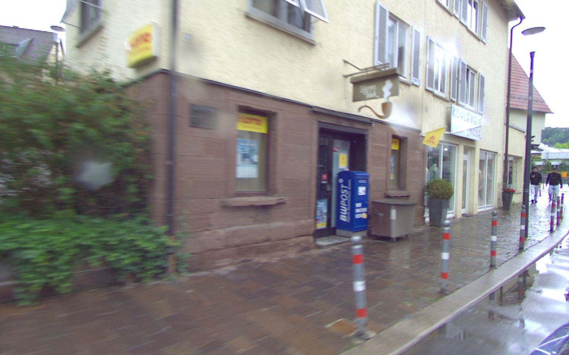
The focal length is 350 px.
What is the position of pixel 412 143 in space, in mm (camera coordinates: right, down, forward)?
(3405, -868, 9472)

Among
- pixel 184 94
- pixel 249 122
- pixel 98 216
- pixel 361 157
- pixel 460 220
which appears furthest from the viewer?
pixel 460 220

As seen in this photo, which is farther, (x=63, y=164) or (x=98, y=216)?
(x=98, y=216)

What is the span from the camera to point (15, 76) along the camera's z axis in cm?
432

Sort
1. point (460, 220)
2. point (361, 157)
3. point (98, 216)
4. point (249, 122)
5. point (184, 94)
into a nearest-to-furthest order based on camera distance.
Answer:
point (98, 216)
point (184, 94)
point (249, 122)
point (361, 157)
point (460, 220)

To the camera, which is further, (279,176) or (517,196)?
(517,196)

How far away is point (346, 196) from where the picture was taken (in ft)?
24.4

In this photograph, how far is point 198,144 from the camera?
4.77m

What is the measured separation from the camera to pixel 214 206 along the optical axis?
4971 mm

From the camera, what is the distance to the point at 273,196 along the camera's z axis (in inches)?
231

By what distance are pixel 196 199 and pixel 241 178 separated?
124 centimetres

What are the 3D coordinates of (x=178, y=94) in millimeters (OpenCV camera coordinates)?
(-1396, -1049, 4505)

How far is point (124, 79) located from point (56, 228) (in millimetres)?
1903

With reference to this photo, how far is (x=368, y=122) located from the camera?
7.81m

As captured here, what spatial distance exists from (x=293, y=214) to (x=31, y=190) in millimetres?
3882

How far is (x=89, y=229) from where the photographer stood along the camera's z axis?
382 cm

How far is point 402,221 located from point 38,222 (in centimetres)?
658

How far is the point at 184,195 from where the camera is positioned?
15.1 ft

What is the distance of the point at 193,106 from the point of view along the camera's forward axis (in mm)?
4668

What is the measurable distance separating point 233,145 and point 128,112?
1.50 metres

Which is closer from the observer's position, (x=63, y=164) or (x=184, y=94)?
(x=63, y=164)

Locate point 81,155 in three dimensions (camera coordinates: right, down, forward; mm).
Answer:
(-2379, -244, 3974)

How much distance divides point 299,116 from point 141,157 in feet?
9.49
